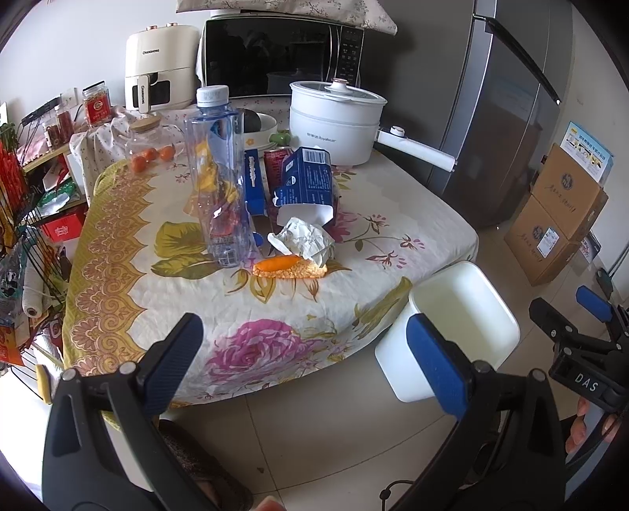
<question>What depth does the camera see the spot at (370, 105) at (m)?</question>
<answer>0.431</answer>
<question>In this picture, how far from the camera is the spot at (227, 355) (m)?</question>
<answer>0.246</answer>
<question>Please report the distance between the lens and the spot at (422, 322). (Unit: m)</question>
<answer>0.097</answer>
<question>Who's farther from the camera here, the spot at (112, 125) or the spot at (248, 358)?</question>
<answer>spot at (112, 125)</answer>
